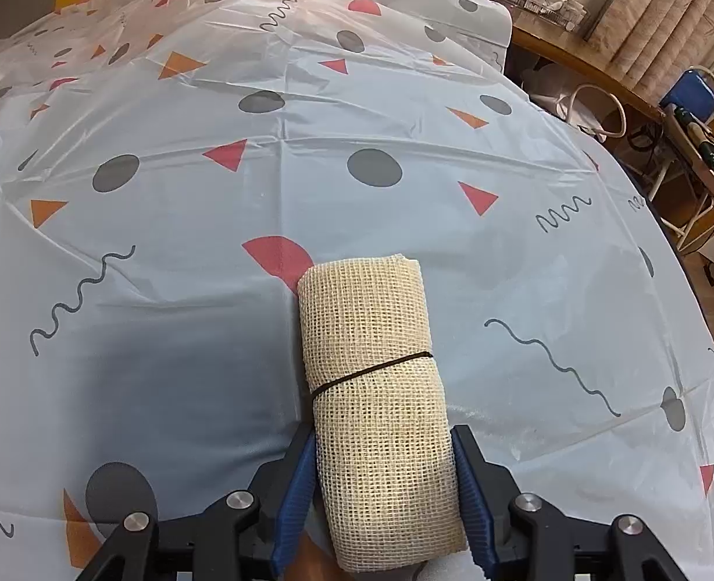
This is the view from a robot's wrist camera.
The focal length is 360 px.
What's the spatial distance between the spot at column 402, row 42 and the worktop at pixel column 171, row 292? 34.8 centimetres
How far is the worktop at pixel column 171, row 292 from where the picture was taken? 13.8 centimetres
Depth to the spot at column 402, row 42, please. 31.9 centimetres
